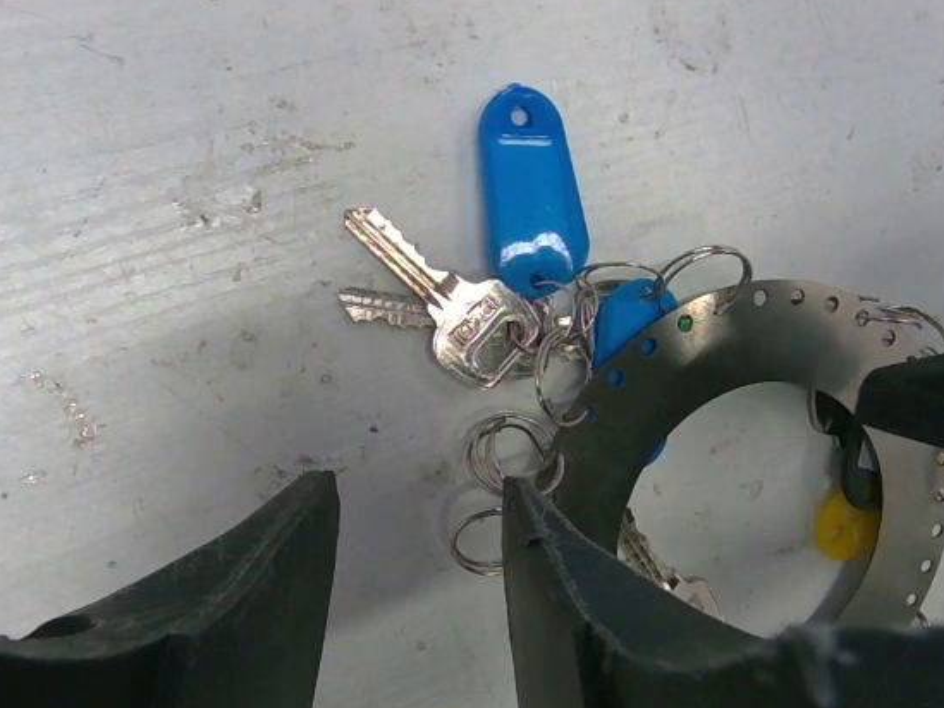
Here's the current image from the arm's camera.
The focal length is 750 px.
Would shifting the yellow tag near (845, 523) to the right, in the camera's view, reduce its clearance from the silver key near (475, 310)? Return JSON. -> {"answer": "no"}
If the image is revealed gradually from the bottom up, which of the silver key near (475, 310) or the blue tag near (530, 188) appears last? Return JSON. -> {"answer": "the blue tag"}
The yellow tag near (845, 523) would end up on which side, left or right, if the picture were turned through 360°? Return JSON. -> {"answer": "right"}
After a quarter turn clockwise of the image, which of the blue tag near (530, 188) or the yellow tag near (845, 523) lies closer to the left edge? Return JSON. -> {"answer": "the yellow tag"}
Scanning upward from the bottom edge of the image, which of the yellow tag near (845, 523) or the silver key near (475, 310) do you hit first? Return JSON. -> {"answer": "the yellow tag"}
